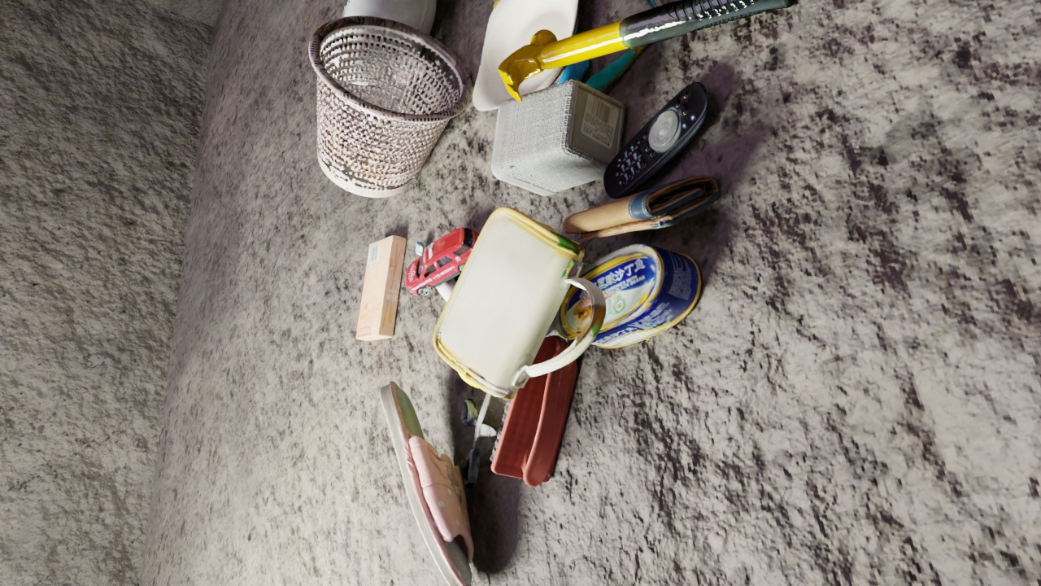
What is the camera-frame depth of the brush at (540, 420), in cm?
73.6
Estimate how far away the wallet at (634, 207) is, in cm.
65.8
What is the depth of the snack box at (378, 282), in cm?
115.9
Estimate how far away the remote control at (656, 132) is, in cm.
69.7
